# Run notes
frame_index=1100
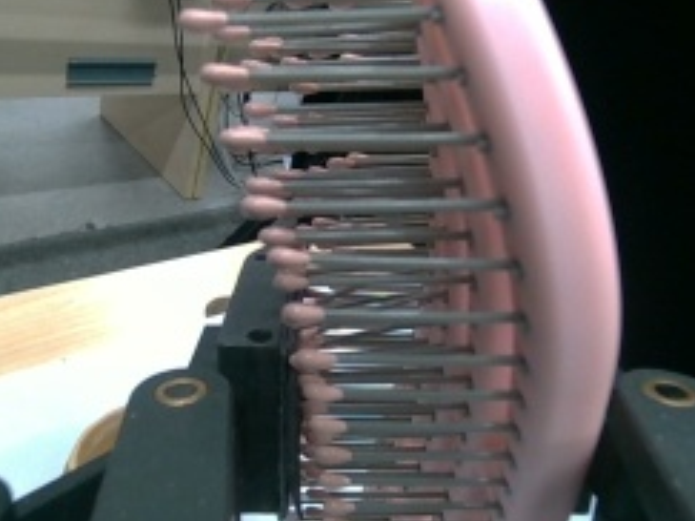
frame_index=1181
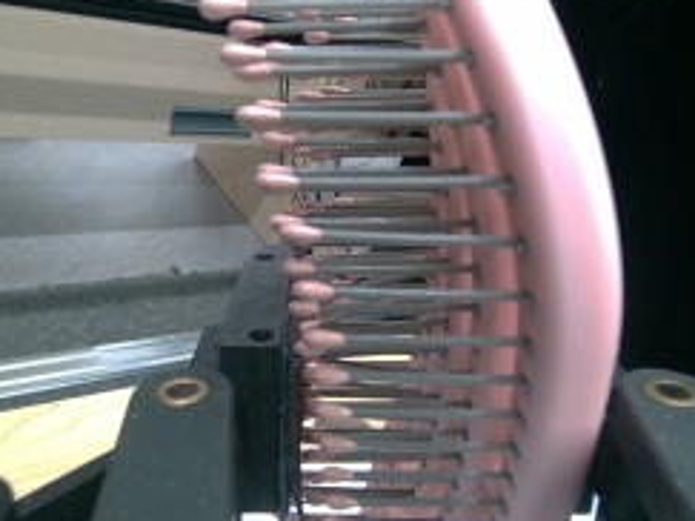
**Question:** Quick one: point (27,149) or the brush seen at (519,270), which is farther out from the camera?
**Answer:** Point (27,149)

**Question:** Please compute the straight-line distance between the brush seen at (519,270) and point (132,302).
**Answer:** Around 144.9 centimetres

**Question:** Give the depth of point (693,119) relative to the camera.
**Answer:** Around 116.8 centimetres

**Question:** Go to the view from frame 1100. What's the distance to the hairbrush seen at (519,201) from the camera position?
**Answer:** Around 6.5 centimetres

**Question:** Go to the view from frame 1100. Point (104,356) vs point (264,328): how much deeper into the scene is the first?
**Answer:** Around 31.5 centimetres

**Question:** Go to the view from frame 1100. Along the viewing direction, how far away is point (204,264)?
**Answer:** Around 54.6 centimetres

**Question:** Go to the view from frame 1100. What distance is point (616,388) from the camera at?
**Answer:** Around 7.7 centimetres

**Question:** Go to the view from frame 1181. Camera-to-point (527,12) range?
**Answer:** Around 6.4 centimetres

